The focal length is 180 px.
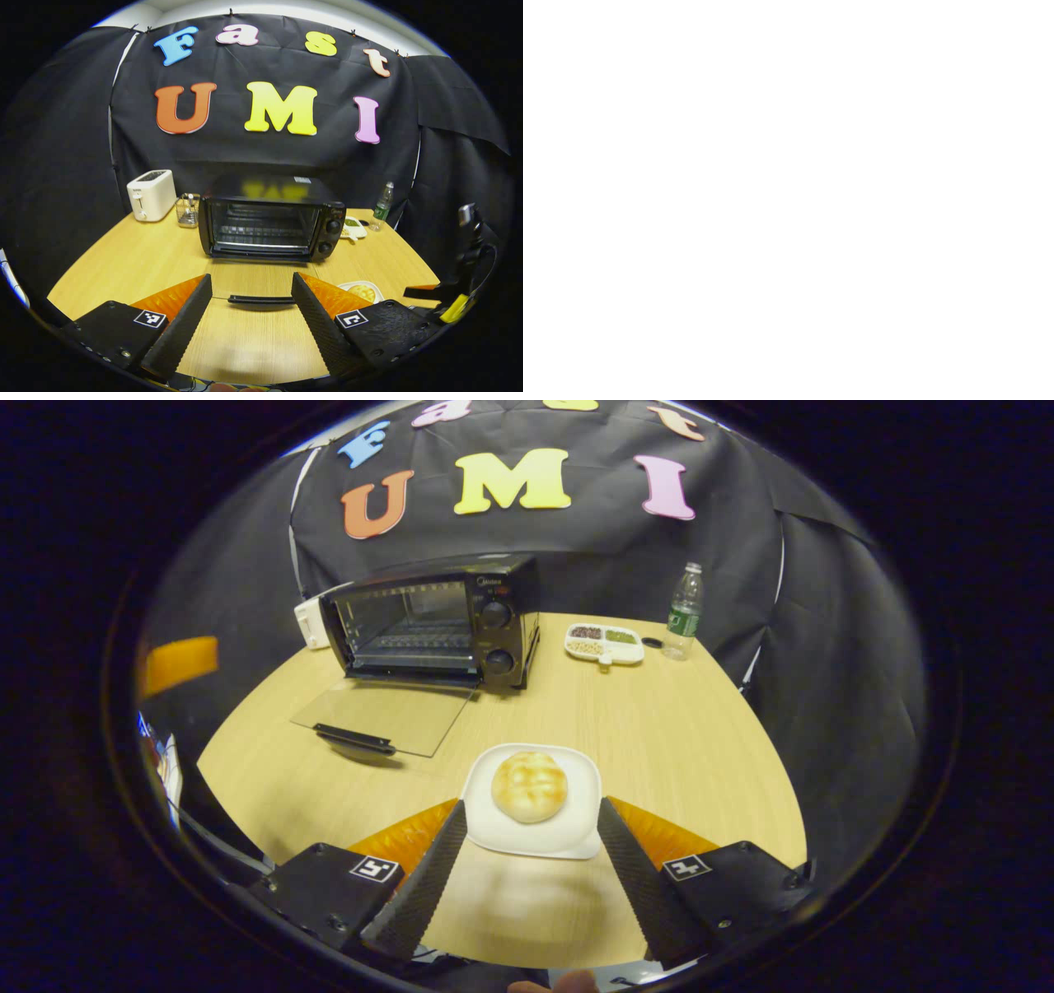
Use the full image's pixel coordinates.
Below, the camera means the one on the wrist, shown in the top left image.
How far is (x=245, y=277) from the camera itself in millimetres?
351

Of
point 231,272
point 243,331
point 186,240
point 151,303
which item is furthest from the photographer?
point 186,240

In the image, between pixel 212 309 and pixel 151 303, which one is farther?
pixel 212 309

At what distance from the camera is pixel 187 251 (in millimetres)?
410

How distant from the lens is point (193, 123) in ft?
2.239

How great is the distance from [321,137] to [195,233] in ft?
2.210

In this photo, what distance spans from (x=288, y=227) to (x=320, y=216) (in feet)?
0.425

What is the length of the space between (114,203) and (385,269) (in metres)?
1.149

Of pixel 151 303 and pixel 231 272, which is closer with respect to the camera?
pixel 151 303

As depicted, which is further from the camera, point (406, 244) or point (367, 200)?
point (367, 200)

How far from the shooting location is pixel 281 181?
47.3 cm

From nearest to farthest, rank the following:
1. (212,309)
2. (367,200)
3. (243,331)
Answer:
(243,331), (212,309), (367,200)

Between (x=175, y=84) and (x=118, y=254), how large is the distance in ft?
2.641

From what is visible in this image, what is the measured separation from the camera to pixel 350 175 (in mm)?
784

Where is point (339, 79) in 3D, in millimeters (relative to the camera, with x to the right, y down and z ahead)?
(381, -637, 626)

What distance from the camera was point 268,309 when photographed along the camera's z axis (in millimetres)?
274

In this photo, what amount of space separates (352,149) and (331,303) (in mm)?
828

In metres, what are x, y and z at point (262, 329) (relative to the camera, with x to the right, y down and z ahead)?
(0.005, 0.264, 0.228)

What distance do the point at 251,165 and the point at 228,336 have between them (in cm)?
69.2

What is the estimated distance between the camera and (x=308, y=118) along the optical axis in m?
0.712

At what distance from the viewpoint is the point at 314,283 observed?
0.391 ft

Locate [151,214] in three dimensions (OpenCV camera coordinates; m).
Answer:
(-0.358, 0.066, 0.500)

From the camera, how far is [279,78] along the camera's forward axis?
2.104 feet
